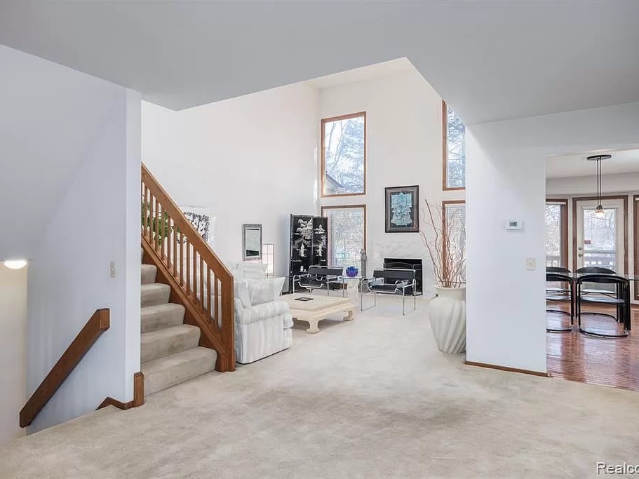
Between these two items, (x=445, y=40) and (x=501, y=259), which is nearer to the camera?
(x=445, y=40)

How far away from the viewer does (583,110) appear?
3897mm

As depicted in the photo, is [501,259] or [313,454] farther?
[501,259]

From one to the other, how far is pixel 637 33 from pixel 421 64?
1170 millimetres

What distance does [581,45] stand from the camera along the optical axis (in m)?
2.58

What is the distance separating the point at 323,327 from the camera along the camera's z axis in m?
6.26

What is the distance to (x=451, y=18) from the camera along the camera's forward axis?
2.23 m

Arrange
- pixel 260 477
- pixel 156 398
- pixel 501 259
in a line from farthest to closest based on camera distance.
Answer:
1. pixel 501 259
2. pixel 156 398
3. pixel 260 477

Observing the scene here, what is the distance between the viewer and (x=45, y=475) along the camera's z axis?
2295 millimetres

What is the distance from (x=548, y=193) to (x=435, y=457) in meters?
7.64

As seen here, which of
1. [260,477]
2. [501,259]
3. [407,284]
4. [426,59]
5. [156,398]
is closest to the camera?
[260,477]

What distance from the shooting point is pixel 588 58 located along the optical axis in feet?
9.13

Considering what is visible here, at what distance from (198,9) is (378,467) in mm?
2582

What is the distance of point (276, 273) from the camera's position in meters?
9.75

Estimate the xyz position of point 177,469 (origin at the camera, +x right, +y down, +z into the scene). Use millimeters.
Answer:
(-784, 1271, 2368)

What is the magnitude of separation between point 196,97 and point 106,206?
1.13 metres

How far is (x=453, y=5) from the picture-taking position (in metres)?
2.09

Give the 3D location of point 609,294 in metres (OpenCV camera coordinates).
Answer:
(4.20, 0.79, 6.38)

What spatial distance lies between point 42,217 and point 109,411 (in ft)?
5.73

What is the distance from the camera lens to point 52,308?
3.76 metres

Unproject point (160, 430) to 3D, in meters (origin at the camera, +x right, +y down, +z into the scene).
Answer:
(-1.06, 1.27, 2.85)

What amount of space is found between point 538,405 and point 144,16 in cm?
368

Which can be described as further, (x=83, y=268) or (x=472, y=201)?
(x=472, y=201)
